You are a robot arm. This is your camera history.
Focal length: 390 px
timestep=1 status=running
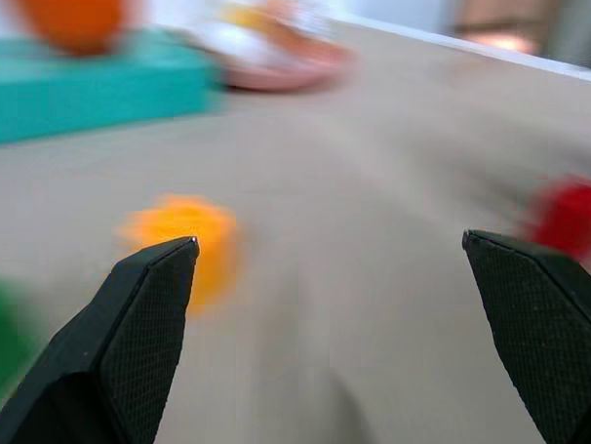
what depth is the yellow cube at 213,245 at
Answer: about 17 centimeters
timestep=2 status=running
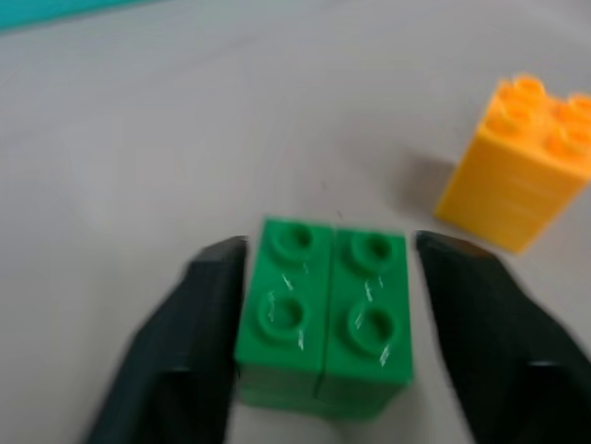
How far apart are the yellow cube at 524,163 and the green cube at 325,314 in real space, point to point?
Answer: about 7 centimeters
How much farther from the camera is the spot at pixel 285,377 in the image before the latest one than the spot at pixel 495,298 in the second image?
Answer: 8 centimeters
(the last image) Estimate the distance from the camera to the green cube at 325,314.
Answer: about 7 centimeters
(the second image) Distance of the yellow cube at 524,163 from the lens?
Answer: about 10 centimeters
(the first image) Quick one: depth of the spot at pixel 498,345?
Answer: about 9 centimeters
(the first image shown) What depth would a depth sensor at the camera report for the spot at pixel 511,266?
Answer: about 8 centimeters
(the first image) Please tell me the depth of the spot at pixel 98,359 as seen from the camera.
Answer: about 6 centimeters
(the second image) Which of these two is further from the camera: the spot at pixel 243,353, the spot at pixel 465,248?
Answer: the spot at pixel 465,248
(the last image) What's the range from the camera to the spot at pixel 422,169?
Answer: about 15 centimeters
